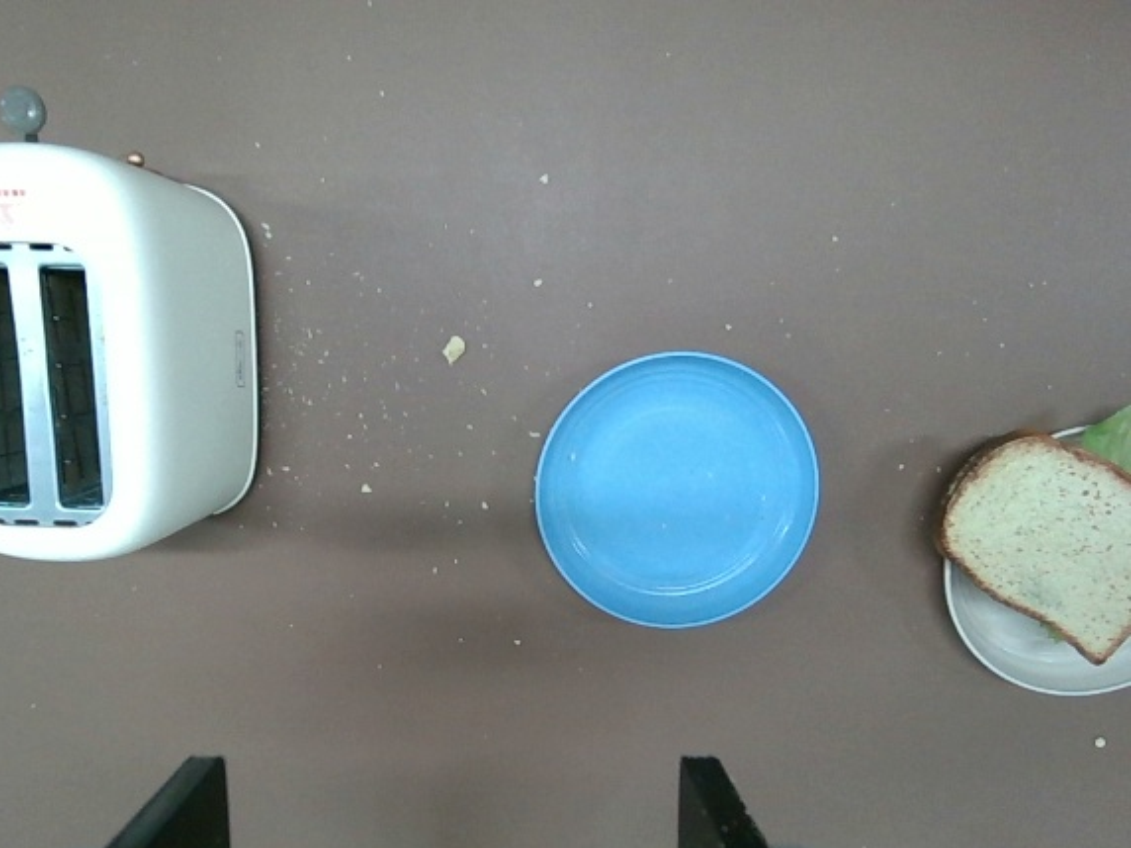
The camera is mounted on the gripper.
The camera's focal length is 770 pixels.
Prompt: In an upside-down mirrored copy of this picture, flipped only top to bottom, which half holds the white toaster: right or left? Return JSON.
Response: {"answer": "left"}

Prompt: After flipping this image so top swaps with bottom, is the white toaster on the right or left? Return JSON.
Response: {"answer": "left"}

